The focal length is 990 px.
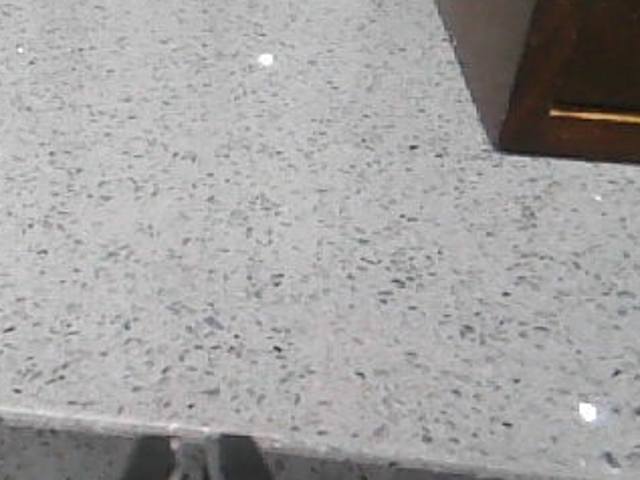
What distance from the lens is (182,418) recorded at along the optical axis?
7.49 inches

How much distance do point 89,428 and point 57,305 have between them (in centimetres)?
3.5

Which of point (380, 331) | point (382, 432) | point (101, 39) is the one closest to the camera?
point (382, 432)

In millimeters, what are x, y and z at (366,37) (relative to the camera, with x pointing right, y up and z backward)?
(15, 68, -337)

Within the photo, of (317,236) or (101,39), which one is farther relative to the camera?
(101,39)

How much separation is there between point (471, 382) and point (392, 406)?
0.72 inches

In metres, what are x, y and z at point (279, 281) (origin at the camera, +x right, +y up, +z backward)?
(-0.009, -0.009, -0.225)

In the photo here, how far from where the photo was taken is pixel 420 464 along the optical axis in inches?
7.50

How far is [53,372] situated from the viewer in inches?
7.66

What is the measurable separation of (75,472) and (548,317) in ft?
0.35

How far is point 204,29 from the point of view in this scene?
1.083ft

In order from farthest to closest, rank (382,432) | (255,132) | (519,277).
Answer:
(255,132) > (519,277) > (382,432)

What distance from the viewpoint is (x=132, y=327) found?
20.8 centimetres

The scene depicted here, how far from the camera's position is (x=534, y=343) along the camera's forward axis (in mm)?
219

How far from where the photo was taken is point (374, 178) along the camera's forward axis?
26.3 cm

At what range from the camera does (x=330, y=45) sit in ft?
1.08

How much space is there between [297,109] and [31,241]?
0.10 m

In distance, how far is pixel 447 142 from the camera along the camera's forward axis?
283mm

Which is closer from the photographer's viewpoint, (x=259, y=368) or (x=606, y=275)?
(x=259, y=368)

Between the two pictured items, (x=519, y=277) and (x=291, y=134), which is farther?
(x=291, y=134)

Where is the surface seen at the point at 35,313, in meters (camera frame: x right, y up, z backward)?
(-0.061, -0.016, -0.207)

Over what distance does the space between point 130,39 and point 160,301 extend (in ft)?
0.43

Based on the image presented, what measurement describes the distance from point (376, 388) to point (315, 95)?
0.12m
